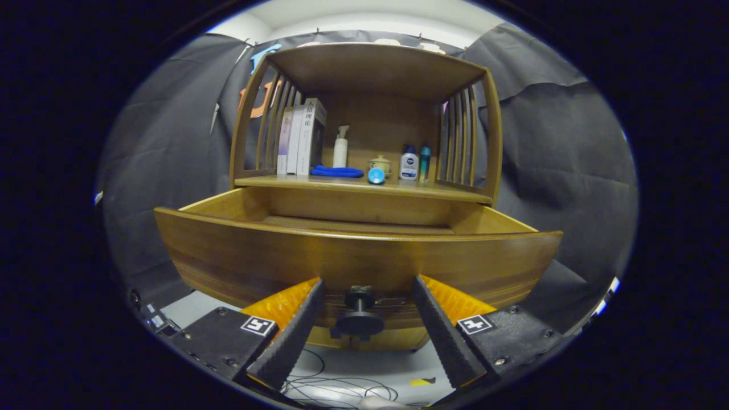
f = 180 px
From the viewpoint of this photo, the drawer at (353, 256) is 14 centimeters away.
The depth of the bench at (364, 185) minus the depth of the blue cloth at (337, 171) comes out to -19 centimeters.
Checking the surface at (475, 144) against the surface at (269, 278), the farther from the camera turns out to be the surface at (475, 144).
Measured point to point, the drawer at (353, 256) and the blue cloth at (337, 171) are 41 centimeters apart.
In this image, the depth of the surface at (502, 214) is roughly 25 centimeters.
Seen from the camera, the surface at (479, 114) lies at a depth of 83 centimeters.
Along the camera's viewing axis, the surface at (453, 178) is 50 centimeters out.
